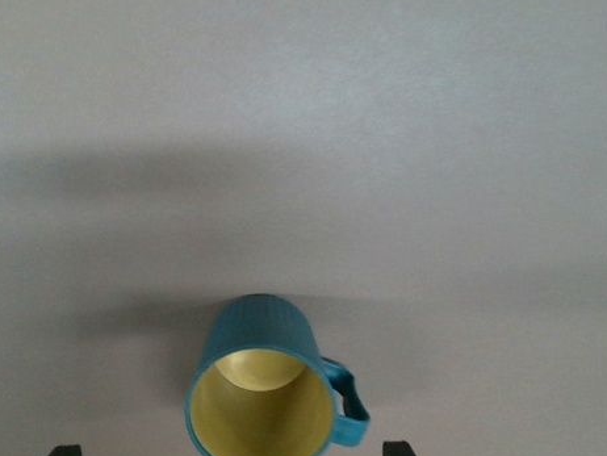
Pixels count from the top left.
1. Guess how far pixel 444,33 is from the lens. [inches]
~12.9 in
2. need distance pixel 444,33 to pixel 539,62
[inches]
~2.5 in
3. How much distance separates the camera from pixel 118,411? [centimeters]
~36.6 cm
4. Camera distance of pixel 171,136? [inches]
~12.9 in
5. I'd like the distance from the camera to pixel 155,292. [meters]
~0.350 m
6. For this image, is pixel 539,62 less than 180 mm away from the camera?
no
